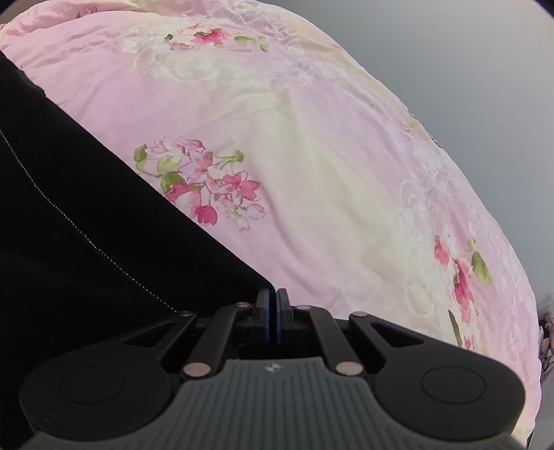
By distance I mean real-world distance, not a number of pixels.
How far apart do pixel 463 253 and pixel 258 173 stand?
306 mm

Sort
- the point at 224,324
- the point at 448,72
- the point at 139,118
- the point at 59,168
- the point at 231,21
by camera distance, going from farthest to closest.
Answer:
the point at 448,72 > the point at 231,21 > the point at 139,118 > the point at 59,168 > the point at 224,324

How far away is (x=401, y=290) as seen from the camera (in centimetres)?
22.3

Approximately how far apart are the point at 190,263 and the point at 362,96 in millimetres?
462

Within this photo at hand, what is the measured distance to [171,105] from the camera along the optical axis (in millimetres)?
233

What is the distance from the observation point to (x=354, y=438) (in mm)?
35

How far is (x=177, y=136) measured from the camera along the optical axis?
0.22m

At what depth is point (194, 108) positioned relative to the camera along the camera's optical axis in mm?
241

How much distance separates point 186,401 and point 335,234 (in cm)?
20.0

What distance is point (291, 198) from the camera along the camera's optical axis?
9.02 inches

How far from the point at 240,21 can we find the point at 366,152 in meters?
0.48

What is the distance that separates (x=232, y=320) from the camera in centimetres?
8.7

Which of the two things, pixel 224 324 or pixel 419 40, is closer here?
pixel 224 324

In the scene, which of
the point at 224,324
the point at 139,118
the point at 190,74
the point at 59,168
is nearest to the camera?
the point at 224,324

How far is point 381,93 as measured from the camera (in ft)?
1.56

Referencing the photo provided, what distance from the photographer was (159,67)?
259 mm

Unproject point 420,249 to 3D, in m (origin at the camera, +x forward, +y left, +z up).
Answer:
(0.263, -0.165, -0.017)

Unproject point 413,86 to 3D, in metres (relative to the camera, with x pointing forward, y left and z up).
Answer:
(1.129, -0.780, 0.833)

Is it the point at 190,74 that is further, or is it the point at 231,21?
the point at 231,21

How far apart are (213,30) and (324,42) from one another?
29.7 cm

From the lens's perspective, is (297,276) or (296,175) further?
(296,175)

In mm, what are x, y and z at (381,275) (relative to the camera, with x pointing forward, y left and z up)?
(224, -98, -38)

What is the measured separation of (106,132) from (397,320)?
318 millimetres
